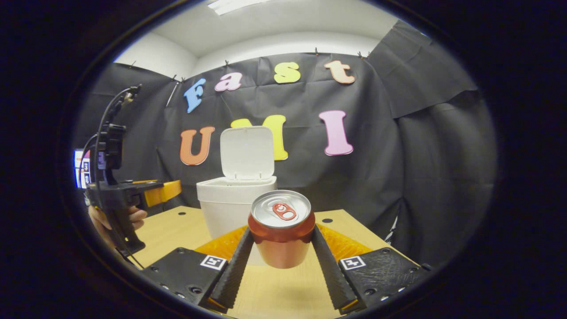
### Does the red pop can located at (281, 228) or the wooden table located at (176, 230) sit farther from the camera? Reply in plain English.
The wooden table.

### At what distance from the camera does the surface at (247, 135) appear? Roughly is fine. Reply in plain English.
It's 0.47 meters away.

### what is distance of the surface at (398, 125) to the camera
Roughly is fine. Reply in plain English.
That's 0.63 meters.

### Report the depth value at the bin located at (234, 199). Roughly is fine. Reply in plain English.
Around 0.29 meters.

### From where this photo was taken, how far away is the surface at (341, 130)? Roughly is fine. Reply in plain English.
Its depth is about 0.74 meters.

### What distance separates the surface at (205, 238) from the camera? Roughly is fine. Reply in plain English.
That's 0.43 meters.

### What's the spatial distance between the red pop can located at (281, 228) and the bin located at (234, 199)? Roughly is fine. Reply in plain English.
Straight line: 0.22 meters.

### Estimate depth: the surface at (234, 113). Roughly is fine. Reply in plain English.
Around 0.85 meters.

